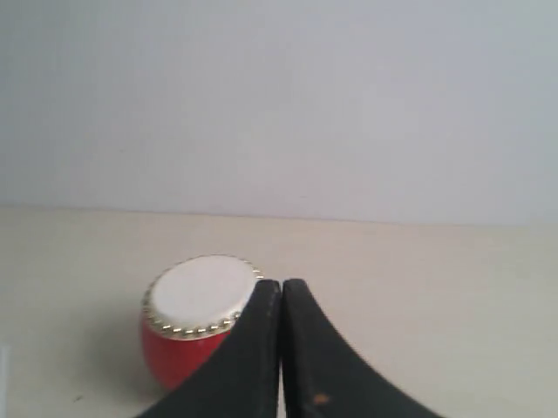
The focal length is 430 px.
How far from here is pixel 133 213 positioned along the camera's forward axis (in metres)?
0.816

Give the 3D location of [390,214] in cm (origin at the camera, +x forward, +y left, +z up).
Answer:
(71.3, -18.6, -3.8)

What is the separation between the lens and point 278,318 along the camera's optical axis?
0.095 metres

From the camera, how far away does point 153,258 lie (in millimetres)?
677

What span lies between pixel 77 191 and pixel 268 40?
478 millimetres

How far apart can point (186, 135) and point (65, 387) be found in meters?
0.405

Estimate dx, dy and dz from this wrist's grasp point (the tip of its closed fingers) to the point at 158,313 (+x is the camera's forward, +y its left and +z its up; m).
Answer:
(0.288, 0.114, -0.082)

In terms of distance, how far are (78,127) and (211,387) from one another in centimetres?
78.2

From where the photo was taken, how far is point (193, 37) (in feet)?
2.093

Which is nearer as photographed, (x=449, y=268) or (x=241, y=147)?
(x=449, y=268)

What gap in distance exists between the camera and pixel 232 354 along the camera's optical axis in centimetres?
7.9

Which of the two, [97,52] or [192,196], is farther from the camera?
[192,196]

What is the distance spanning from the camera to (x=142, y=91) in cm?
69.9

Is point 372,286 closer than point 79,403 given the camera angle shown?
No

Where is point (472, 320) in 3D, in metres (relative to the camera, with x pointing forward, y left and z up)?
(0.511, -0.230, -0.152)

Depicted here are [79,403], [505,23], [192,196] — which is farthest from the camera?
[192,196]

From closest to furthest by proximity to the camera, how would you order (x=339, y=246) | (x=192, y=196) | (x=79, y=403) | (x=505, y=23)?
(x=79, y=403), (x=505, y=23), (x=339, y=246), (x=192, y=196)

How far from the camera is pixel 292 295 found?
4.07 inches

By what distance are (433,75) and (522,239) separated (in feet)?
0.934

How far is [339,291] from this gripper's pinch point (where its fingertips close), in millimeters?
471

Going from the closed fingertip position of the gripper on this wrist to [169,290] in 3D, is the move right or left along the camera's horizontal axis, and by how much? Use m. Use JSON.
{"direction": "left", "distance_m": 0.111}

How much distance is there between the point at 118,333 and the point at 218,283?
18.6 cm

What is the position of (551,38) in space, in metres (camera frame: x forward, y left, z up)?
(0.541, -0.342, 0.191)

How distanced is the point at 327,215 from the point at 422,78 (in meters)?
0.268

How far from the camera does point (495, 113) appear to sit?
0.600m

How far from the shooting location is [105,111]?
0.731 meters

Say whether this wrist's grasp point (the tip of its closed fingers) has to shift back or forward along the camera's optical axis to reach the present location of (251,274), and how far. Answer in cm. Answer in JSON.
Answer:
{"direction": "forward", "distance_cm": 32.9}
